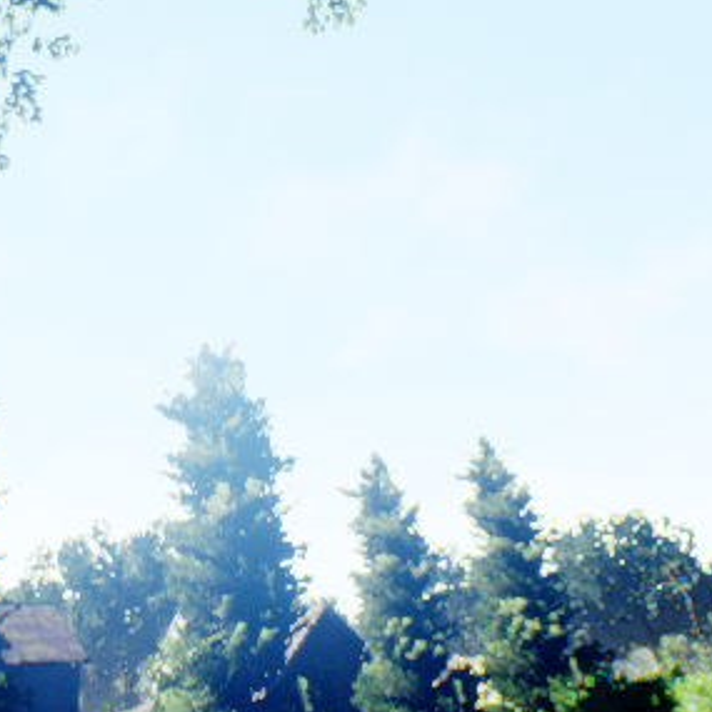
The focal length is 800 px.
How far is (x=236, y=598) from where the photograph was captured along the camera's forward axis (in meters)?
23.8

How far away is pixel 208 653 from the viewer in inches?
884

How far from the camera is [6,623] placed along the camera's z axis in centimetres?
5329

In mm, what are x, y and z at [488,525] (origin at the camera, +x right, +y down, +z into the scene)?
(5193, 7084, 36315)

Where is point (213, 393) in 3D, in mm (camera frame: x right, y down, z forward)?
(-4847, 1200, 26109)

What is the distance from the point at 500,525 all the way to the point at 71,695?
33.4 metres

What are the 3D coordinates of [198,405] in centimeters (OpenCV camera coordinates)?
(-525, 159, 2563)

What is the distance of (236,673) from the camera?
74.3ft

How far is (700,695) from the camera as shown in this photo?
92.2ft

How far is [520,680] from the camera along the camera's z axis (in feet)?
112

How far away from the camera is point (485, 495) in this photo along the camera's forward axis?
37264 millimetres

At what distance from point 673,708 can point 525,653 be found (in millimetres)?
6101

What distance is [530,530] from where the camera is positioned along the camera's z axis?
1391 inches

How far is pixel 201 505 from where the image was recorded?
24.5m
